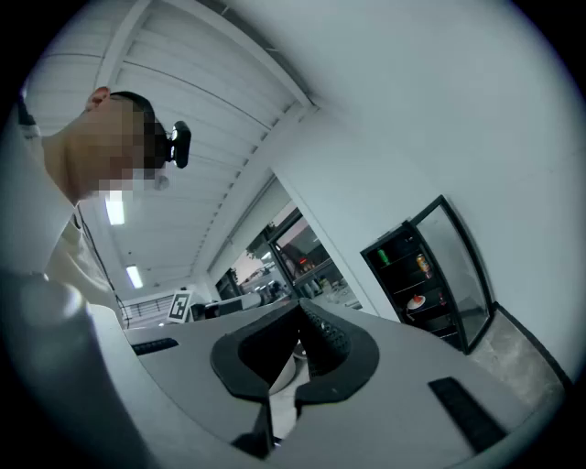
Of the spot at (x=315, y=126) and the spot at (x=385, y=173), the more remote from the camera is the spot at (x=315, y=126).
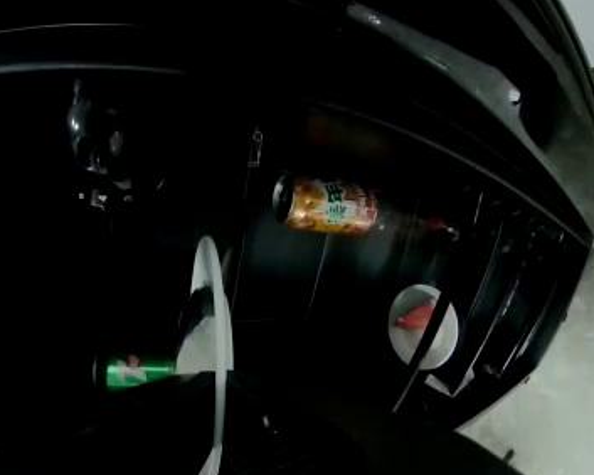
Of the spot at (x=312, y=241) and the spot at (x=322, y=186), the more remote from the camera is the spot at (x=312, y=241).
